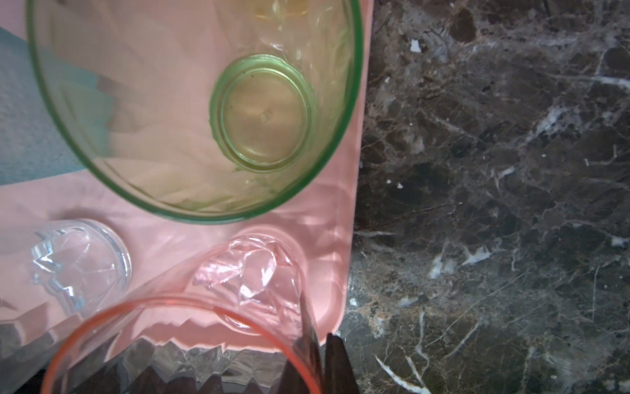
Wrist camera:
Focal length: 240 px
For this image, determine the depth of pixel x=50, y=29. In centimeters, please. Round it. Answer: 6 cm
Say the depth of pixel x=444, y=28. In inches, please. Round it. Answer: 6 in
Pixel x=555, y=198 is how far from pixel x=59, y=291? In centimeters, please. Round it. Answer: 34 cm
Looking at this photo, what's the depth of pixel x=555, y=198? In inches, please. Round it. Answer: 6 in
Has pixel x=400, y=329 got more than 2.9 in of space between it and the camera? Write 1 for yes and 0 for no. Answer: 1
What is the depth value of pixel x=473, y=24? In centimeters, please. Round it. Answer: 15 cm
